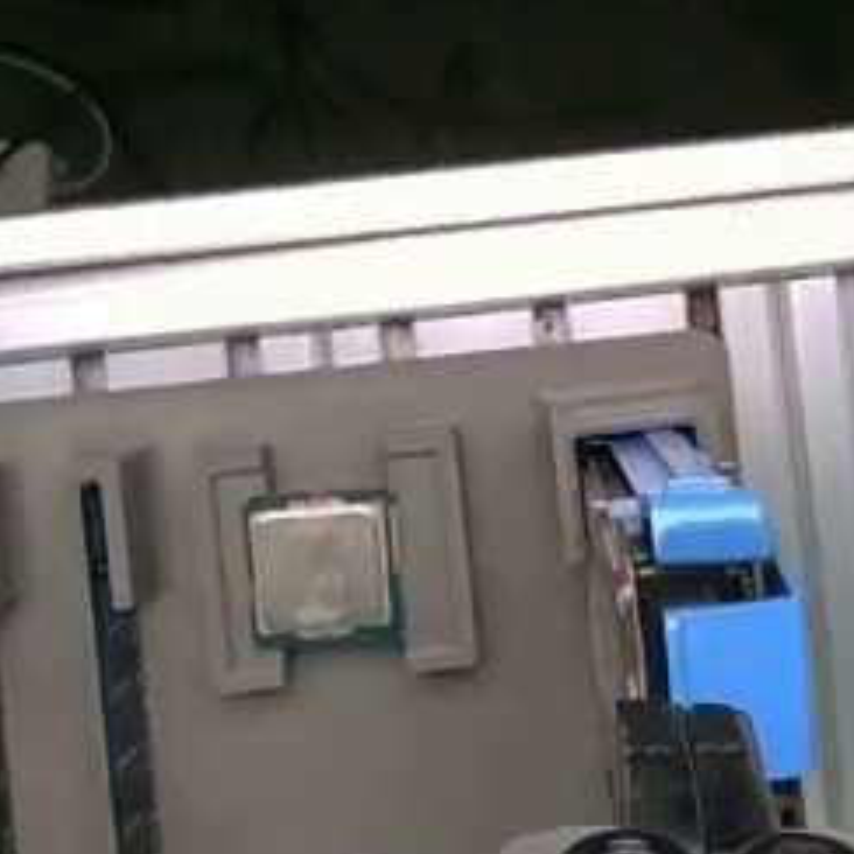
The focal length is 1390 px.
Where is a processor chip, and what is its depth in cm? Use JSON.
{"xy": [320, 551], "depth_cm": 33.6}
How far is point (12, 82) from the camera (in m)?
1.181
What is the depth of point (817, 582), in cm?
36.2
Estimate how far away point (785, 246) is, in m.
0.364
